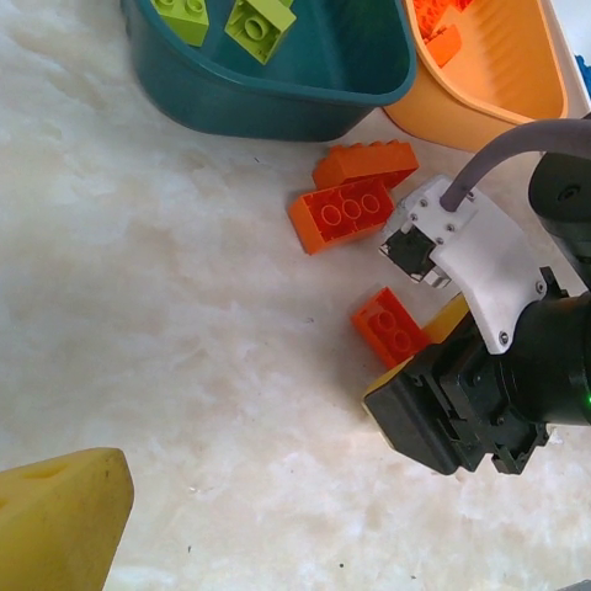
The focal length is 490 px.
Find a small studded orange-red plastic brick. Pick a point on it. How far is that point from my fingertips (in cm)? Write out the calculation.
Where the fingertips would meet: pixel (372, 476), depth ~ 9.4 cm
Small studded orange-red plastic brick: pixel (392, 160), depth ~ 31.1 cm
Ahead = object depth - fingertip depth = 31.1 - 9.4 = 21.7 cm
Right of the fingertips ~ 1.4 cm
Down from the fingertips ~ -12.3 cm
Distance = sqrt(ahead**2 + right**2 + down**2) = sqrt(21.7**2 + 1.4**2 + (-12.3)**2) = 25.0 cm
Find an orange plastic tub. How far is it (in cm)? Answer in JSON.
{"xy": [501, 83], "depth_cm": 44.1}
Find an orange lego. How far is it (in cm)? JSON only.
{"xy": [334, 216], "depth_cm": 29.1}
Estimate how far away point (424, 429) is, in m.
0.228
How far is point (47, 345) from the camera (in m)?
0.208
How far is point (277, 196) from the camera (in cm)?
29.4
